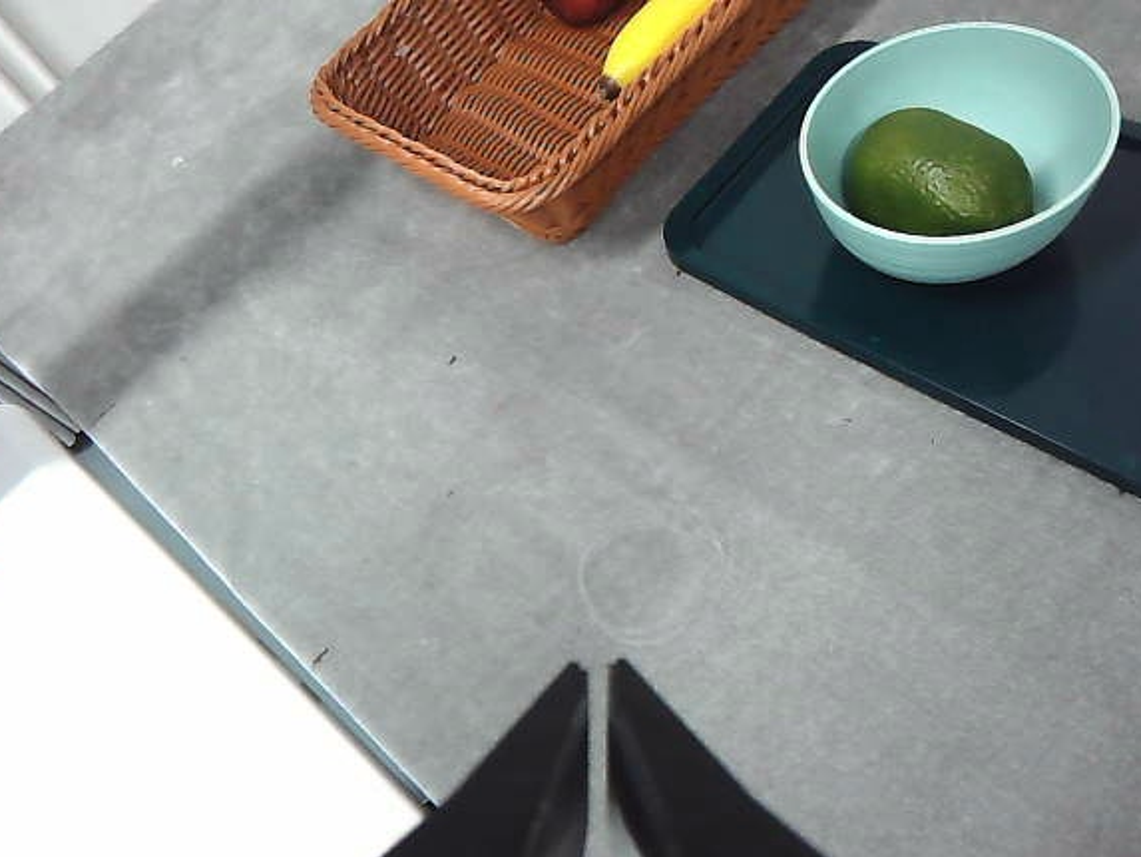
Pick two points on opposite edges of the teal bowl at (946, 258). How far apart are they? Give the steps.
True size ≈ 12.0 cm
Opposite edges: (822, 217), (1105, 75)
Size in pixels = √((1105 − 822)² + (217 − 75)²) = 317 px
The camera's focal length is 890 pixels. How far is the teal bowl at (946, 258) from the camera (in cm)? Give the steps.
Distance = focal length × true size ÷ size in pixels = 890 × 12.0 ÷ 317 = 33.7 cm
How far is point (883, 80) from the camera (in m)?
0.399
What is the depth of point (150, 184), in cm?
61.9
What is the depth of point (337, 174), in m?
0.566
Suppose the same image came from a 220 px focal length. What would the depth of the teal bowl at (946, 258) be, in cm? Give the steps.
Distance = focal length × true size ÷ size in pixels = 220 × 12.0 ÷ 317 = 8.3 cm
